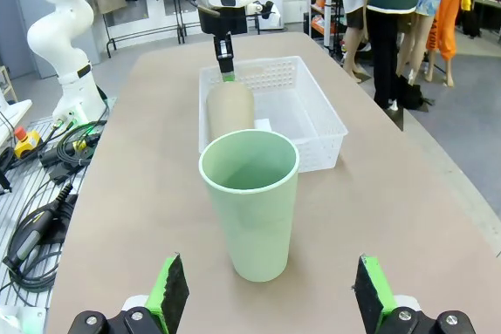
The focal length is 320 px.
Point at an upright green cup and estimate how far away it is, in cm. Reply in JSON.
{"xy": [250, 204], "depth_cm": 24.9}
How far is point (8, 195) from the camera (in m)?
0.688
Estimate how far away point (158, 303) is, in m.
0.096
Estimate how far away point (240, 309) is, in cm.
32.7
